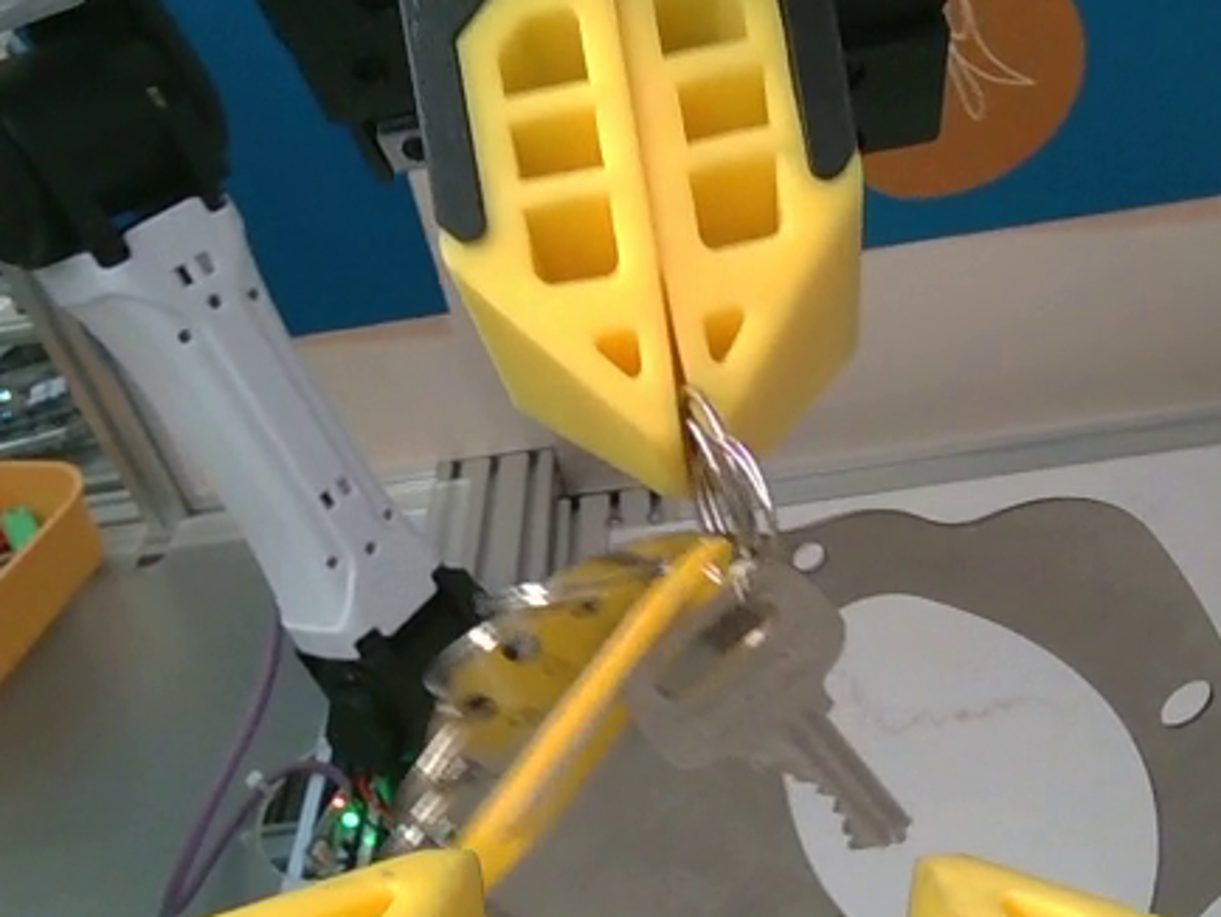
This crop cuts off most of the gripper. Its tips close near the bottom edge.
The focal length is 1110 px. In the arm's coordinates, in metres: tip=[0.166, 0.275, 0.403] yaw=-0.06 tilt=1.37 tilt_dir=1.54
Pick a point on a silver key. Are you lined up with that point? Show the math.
Silver key: at (758, 679)
Where the gripper would land if lowered straight down: below the picture
Error right in the picture: about 0.006 m
Error up in the picture: about 0.033 m
Picture right, in the arm's axes = (cos(yaw), sin(yaw)) = (cos(-0.06), sin(-0.06)) = (0.998, -0.060)
Picture up, in the arm's axes = (-sin(yaw), cos(yaw)) = (0.060, 0.998)
Move = error right * picture right + error up * picture up = 0.006 * (0.998, -0.060) + 0.033 * (0.060, 0.998) = (0.008, 0.033) m
Target = tip + move = (0.166, 0.275) + (0.008, 0.033) = (0.174, 0.308) m
Length of the move = sqrt(0.008^2 + 0.033^2) = 0.034 m
Lined up (within 0.02 m)? 0.034 >= 0.02, so no
